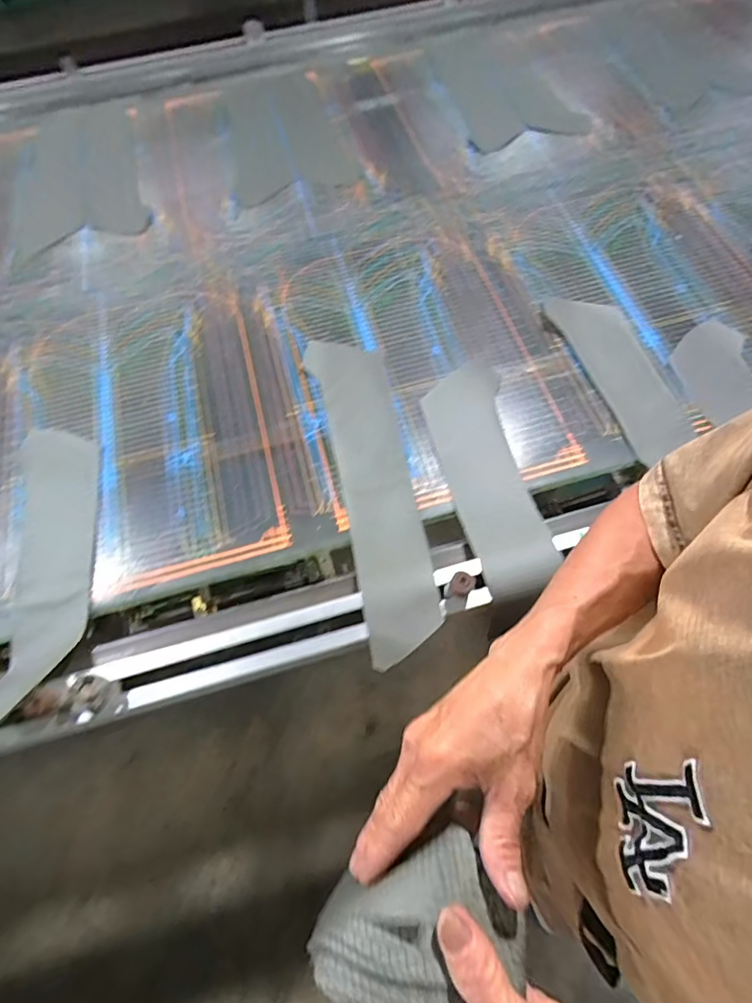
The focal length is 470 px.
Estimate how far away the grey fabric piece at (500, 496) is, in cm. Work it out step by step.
Opposite edges: (450, 372), (530, 593)
Physical span ≈ 29.4 cm
Span in pixels = √((530 - 450)² + (593 - 372)²) = 235 px
Distance = focal length × physical span / span in pixels = 470 × 29.4 / 235 = 58.8 cm
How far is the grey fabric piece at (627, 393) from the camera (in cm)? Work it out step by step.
Opposite edges: (550, 298), (658, 461)
Physical span ≈ 27.3 cm
Span in pixels = √((658 - 550)² + (461 - 298)²) = 196 px
Distance = focal length × physical span / span in pixels = 470 × 27.3 / 196 = 65.5 cm
